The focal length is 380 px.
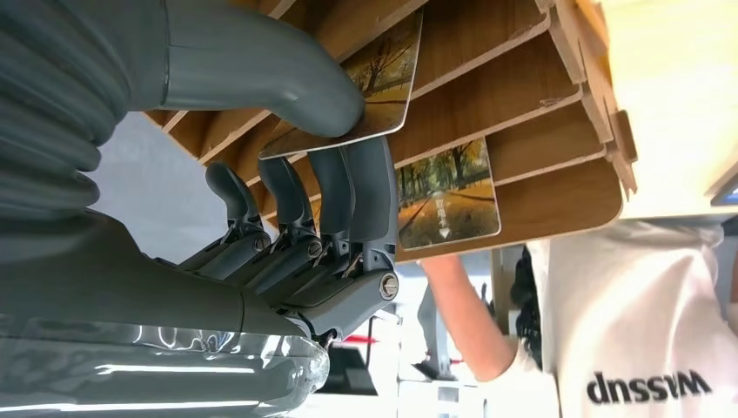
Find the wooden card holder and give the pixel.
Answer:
(521, 88)

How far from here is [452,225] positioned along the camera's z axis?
154mm

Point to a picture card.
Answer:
(383, 70)

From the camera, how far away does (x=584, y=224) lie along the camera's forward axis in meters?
0.138
